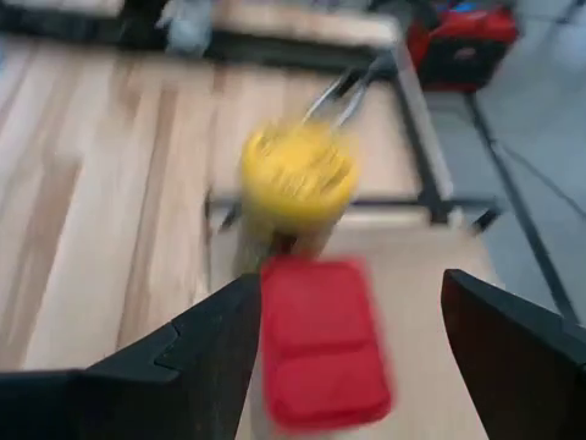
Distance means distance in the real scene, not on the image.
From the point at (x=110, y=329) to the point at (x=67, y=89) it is 0.322 m.
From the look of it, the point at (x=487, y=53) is 1.851 m from the camera.
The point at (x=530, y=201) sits 1.714 m from the camera.
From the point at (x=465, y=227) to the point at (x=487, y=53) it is 1.929 m.
